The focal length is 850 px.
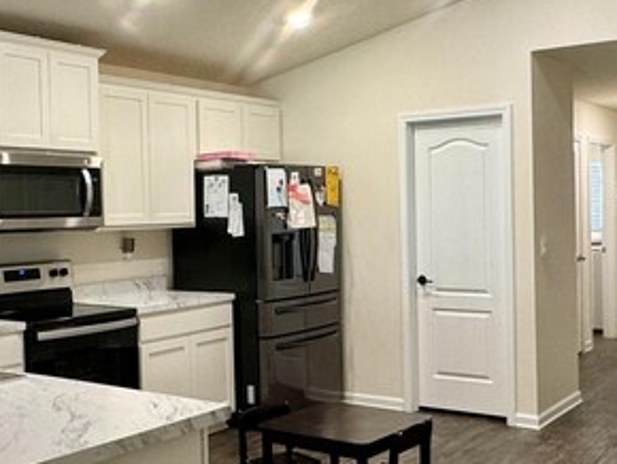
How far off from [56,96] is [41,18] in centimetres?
41

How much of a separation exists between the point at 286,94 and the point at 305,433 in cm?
326

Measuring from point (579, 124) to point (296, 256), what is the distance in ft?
12.1

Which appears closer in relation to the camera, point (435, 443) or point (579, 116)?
point (435, 443)

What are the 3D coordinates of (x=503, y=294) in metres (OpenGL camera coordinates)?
(1.21, -0.39, -5.29)

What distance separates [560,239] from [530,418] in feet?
3.92

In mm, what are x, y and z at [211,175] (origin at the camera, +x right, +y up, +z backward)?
(-612, 357, -5377)

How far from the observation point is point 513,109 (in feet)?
16.9

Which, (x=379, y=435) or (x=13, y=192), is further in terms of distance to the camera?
(x=13, y=192)

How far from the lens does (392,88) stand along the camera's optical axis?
564cm

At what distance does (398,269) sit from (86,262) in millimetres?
2027

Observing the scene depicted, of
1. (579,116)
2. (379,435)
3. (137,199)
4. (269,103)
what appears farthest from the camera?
(579,116)

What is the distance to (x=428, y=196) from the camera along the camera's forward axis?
18.4 ft

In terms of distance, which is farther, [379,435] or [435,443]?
[435,443]

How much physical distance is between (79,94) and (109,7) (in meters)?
0.49

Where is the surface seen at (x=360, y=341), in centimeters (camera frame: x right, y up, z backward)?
(36, -75, -588)

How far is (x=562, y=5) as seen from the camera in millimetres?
4958

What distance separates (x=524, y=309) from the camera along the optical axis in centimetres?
520

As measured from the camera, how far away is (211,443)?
501cm

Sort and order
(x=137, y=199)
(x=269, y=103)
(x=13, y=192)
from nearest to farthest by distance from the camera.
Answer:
1. (x=13, y=192)
2. (x=137, y=199)
3. (x=269, y=103)

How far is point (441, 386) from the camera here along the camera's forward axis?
5.63 m

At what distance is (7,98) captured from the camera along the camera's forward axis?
13.6 feet

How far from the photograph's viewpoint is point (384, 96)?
568 centimetres
